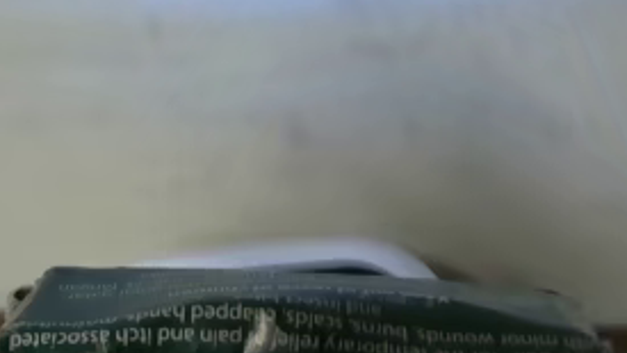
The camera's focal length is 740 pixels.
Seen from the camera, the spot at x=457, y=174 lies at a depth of 8 inches.
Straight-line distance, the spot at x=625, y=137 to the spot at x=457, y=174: 2 inches.
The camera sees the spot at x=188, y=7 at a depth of 7 inches.
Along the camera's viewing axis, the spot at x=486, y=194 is 9 inches out.
